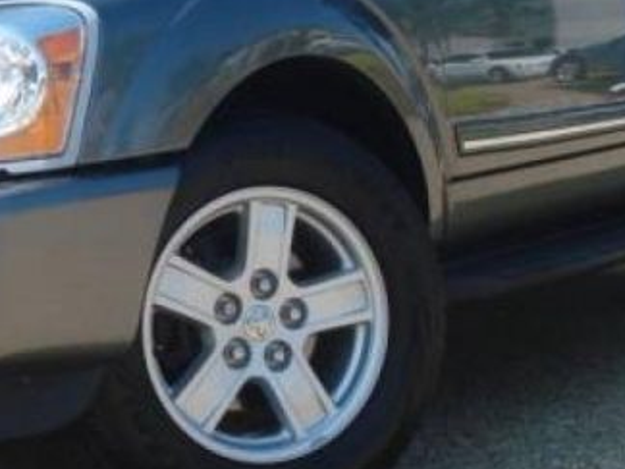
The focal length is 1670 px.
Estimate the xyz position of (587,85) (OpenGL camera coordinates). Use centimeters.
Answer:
(73, 40, -454)

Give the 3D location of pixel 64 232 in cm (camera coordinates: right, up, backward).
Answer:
(-45, 0, -304)

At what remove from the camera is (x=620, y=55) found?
4704mm

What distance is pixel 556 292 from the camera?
22.5ft

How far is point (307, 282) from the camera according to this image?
361 cm

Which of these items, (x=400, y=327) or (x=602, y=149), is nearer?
(x=400, y=327)

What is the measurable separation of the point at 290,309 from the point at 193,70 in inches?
22.7

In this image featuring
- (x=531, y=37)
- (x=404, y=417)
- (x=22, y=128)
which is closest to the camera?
(x=22, y=128)

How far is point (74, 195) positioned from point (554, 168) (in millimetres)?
1760

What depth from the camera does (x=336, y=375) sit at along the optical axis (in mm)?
3665

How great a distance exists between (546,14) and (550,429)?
1063 millimetres

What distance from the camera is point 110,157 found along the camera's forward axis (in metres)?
3.13

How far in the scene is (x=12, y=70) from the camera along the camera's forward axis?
306cm

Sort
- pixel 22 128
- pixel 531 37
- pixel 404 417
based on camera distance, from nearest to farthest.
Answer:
1. pixel 22 128
2. pixel 404 417
3. pixel 531 37

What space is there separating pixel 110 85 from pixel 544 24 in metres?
1.61

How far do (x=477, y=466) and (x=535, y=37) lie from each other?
111cm

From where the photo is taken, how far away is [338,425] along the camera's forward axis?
3.56 meters

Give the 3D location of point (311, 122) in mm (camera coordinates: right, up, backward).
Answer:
(-2, 243, -3645)

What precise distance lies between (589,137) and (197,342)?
1.53 metres

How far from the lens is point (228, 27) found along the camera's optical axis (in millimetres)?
3382

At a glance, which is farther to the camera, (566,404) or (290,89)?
(566,404)

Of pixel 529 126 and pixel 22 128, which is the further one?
pixel 529 126

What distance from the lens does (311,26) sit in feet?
11.8
